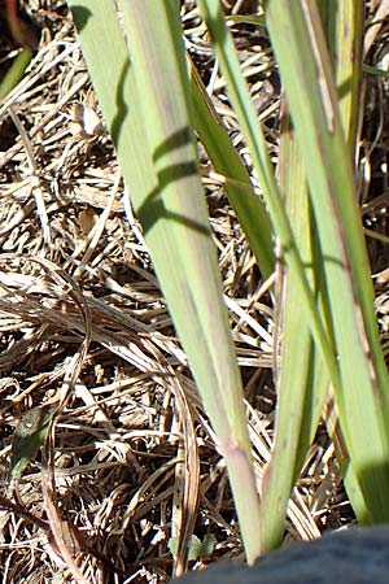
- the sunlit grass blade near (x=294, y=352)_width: 11 millimeters
